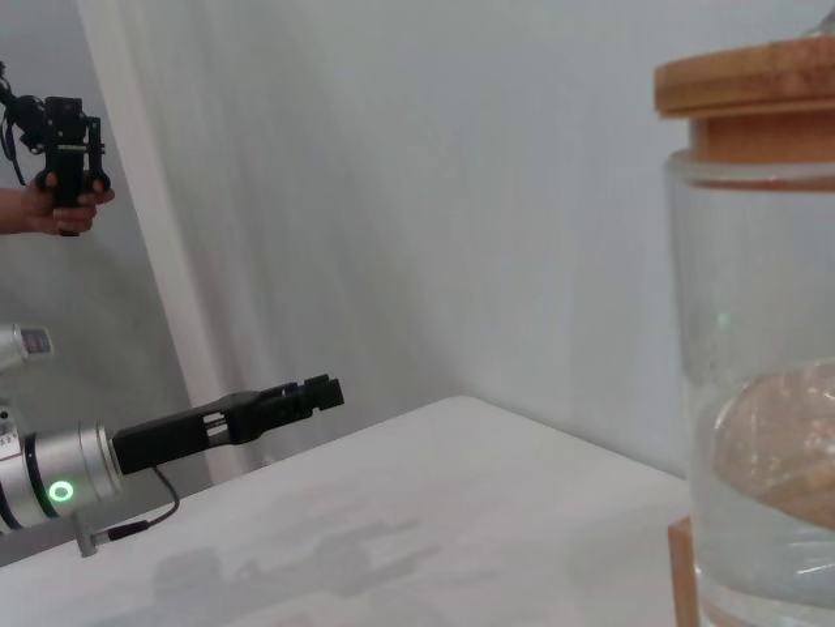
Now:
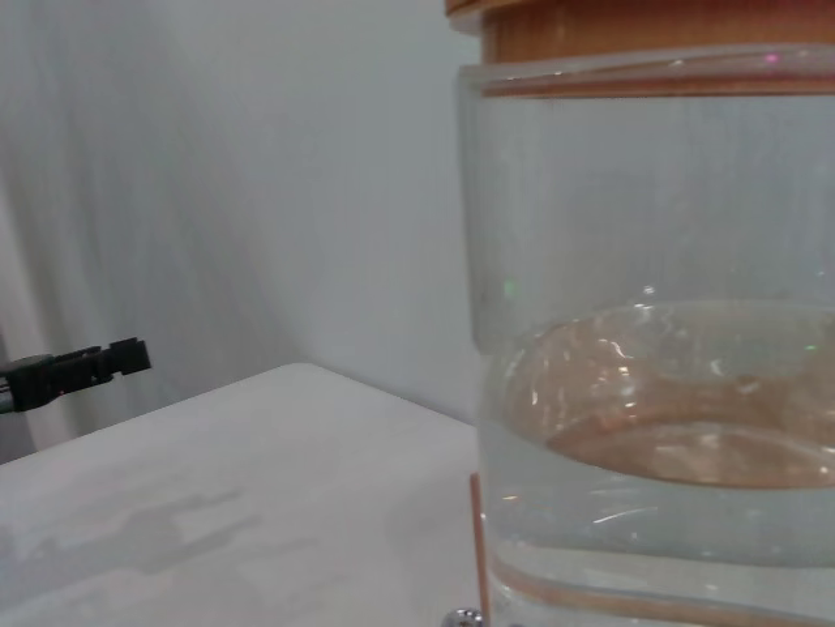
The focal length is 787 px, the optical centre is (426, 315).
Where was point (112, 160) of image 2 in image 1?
[281, 210]
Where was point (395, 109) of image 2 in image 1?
[554, 147]
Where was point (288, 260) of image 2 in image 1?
[448, 297]
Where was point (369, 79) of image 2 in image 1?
[527, 120]
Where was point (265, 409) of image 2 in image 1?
[433, 441]
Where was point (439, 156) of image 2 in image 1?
[599, 190]
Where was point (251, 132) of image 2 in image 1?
[411, 178]
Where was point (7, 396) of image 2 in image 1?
[223, 429]
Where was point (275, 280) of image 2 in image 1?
[436, 316]
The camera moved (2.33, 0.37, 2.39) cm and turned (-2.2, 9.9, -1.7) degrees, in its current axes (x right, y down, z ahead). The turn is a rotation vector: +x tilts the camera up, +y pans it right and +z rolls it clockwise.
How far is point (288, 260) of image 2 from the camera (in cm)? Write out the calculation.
Same point in image 1: (448, 297)
Lens distortion: small
Without the rotation = (448, 297) rotated by (2.2, -9.9, 1.7) degrees = (312, 265)
Disparity in x = 312 − 288 = 24 px
Pixels from centre = 312 − 426 = -114 px
Depth = (focal length × move right − pixels from centre × move ahead) ÷ disparity = (787 × 2.33 − (-114) × 2.39) ÷ 24 = (1833.71 − (-272.46)) ÷ 24 = 2106.17 ÷ 24 = 87.8 cm
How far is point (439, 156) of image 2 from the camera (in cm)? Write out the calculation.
Same point in image 1: (599, 190)
Lens distortion: small
Without the rotation = (599, 190) rotated by (2.2, -9.9, 1.7) degrees = (465, 165)
Disparity in x = 465 − 439 = 26 px
Pixels from centre = 465 − 426 = 39 px
Depth = (focal length × move right − pixels from centre × move ahead) ÷ disparity = (787 × 2.33 − 39 × 2.39) ÷ 26 = (1833.71 − 93.21) ÷ 26 = 1740.5 ÷ 26 = 66.9 cm
